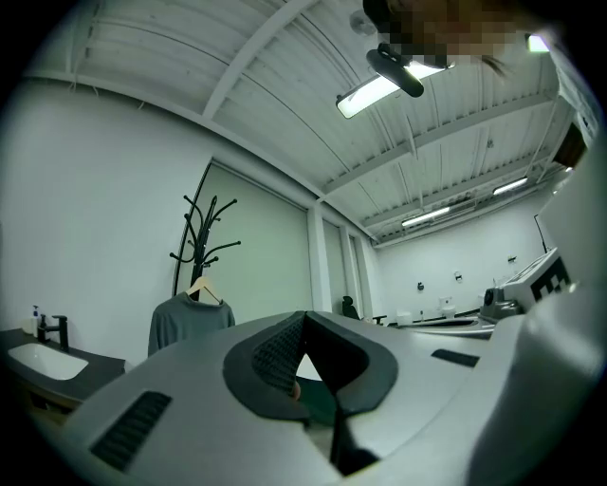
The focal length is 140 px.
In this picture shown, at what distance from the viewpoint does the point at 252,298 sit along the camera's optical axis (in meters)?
1.262

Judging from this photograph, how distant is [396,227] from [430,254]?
1.302m

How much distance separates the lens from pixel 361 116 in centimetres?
121.7

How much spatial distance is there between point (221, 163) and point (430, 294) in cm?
537.1

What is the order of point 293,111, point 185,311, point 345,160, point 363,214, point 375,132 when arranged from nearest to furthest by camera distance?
point 185,311 → point 293,111 → point 375,132 → point 345,160 → point 363,214

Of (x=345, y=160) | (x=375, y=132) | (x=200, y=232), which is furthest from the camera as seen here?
(x=345, y=160)

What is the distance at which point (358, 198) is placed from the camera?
8.736 feet

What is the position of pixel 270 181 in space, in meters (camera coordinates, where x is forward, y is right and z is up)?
(1.740, -0.432, 0.768)

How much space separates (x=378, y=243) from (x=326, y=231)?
8.443ft

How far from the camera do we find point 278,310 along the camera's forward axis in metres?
1.423

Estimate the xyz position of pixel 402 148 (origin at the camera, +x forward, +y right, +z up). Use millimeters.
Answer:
(1480, 1307, 1233)

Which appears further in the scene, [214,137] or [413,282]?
[413,282]

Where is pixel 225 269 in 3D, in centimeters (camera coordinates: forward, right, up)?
(115.7, -69.7, -24.7)

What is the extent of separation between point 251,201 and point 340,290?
198.4cm

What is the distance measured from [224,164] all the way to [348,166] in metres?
1.671

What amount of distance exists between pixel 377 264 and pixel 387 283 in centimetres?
69.5

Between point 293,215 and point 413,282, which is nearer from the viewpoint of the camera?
point 293,215

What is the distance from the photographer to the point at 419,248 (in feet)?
11.829

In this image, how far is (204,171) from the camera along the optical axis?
1.083 meters

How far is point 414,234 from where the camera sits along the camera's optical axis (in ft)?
11.620

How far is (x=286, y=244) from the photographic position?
1.813 metres

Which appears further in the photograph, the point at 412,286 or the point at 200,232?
the point at 412,286

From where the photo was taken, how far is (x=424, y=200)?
96.37 inches
